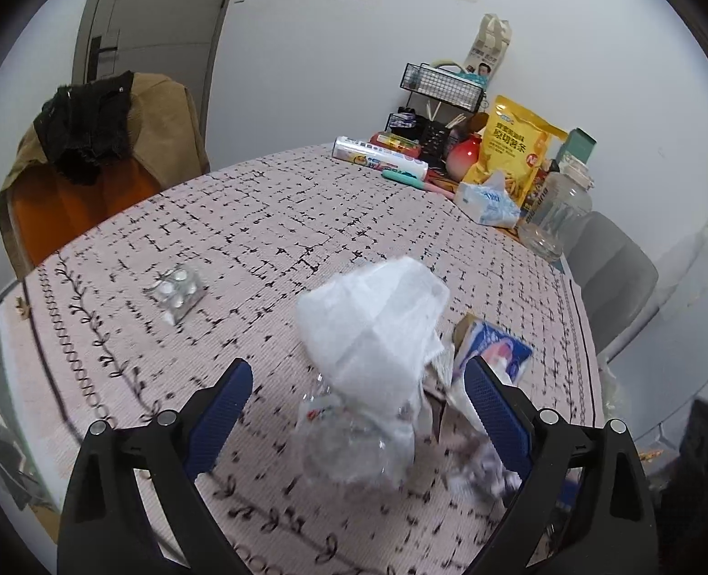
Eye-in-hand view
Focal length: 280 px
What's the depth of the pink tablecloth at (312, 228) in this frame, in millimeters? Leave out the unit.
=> 334
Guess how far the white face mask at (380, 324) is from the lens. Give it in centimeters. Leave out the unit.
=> 13.6
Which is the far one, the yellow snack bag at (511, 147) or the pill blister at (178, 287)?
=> yellow snack bag
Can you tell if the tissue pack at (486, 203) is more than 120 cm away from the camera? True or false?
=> false
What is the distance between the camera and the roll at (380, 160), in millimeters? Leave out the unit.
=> 532
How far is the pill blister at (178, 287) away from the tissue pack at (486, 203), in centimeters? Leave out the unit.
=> 50.8
